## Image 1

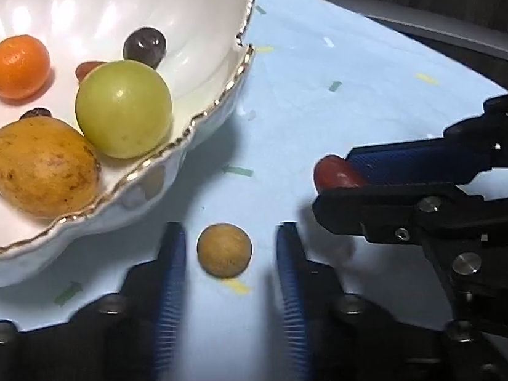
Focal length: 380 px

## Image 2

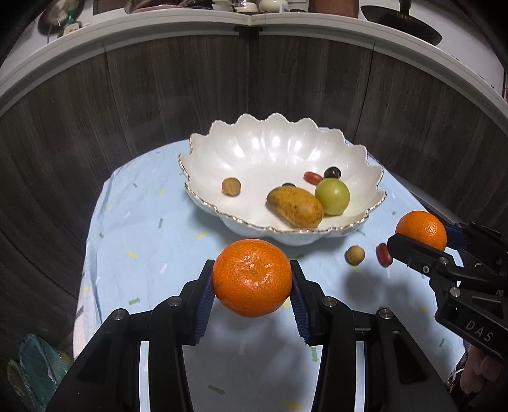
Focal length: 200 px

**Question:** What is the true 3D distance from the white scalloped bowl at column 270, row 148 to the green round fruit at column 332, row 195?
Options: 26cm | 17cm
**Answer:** 17cm

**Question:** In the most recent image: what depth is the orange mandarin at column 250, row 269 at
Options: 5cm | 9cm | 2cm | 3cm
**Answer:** 9cm

